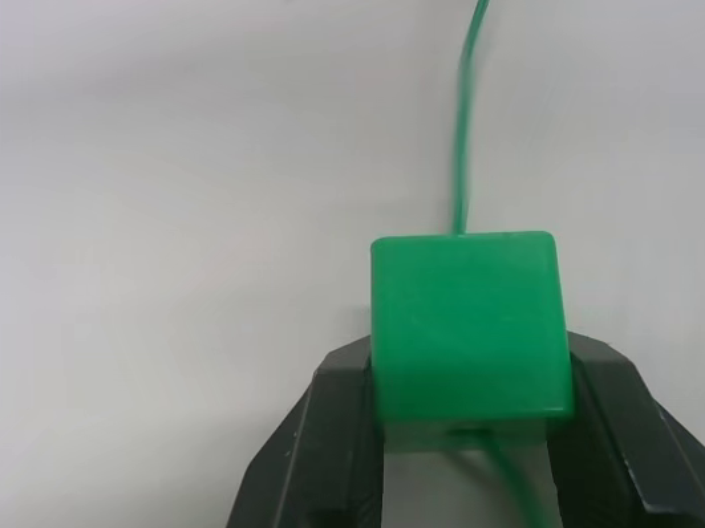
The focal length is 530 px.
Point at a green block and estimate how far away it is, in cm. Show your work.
Pixel: (471, 358)
Endpoints: (372, 345), (566, 335)
Apparent size = √((566 - 372)² + (345 - 335)²) = 194 px
Actual size ≈ 2.7 cm
Distance from the camera = focal length · actual size / apparent size = 530 · 2.7 / 194 = 7.4 cm
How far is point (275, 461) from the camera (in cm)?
6.3
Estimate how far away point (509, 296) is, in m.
0.076
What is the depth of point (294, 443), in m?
0.064
